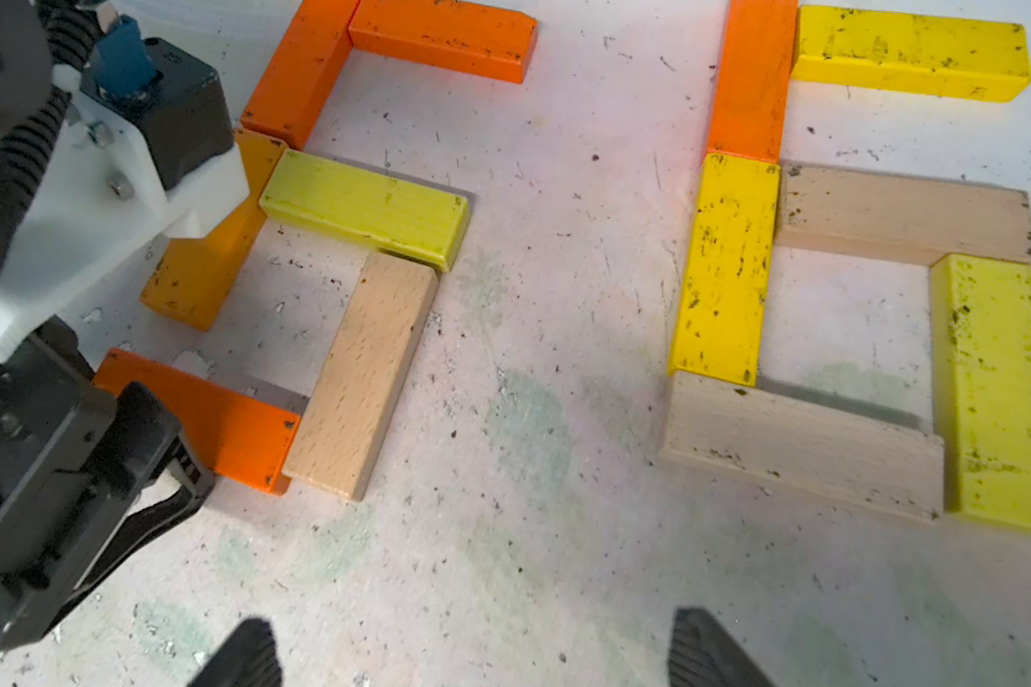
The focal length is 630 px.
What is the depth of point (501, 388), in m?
0.251
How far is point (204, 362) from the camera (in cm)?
27.0
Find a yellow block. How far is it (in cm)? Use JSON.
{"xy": [989, 356], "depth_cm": 22.2}
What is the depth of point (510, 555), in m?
0.228
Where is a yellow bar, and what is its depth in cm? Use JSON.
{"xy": [718, 333], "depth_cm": 23.5}
